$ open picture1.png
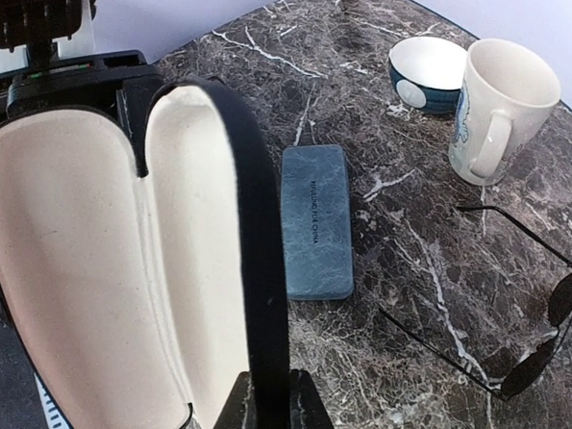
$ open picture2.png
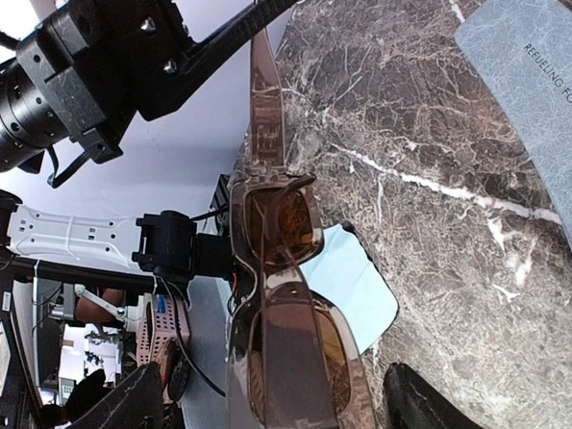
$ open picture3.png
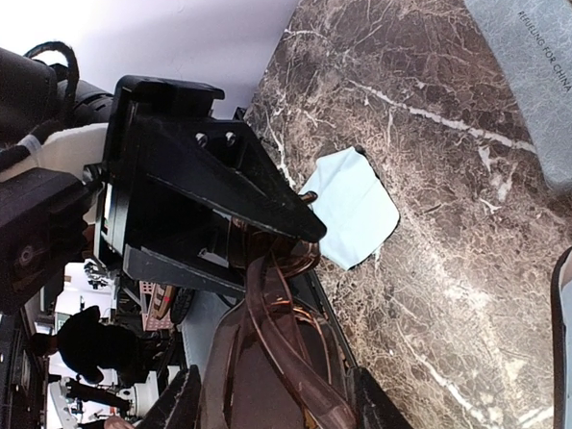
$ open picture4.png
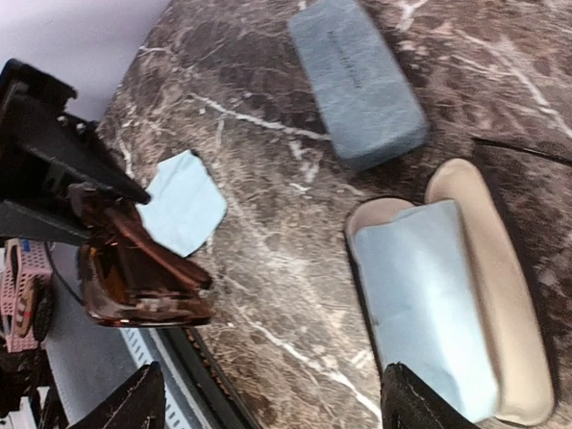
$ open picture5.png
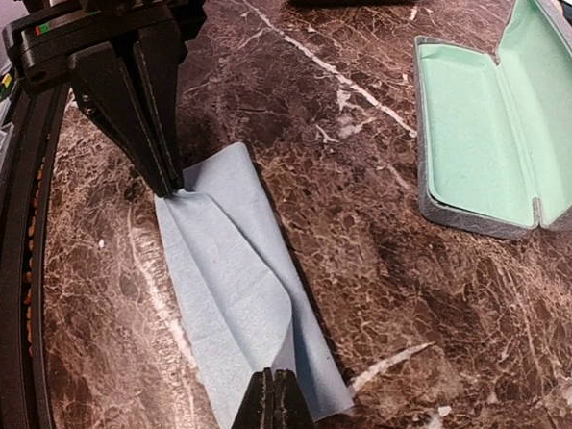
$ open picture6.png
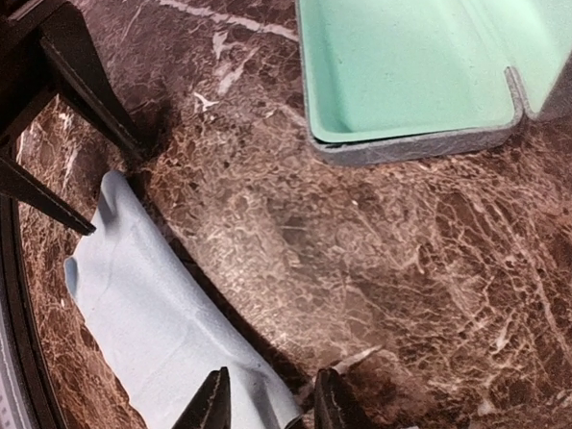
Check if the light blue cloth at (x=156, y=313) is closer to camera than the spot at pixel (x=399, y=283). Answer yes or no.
no
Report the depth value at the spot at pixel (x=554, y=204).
around 3.2 inches
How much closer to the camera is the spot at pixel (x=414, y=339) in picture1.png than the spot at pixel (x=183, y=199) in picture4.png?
3.3 inches
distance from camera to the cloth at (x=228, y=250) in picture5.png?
around 5.8 inches
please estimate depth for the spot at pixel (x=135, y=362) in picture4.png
around 14.4 inches
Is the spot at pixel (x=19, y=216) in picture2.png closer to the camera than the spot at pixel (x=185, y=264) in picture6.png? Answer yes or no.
no
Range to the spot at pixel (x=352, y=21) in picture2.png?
around 12.8 inches
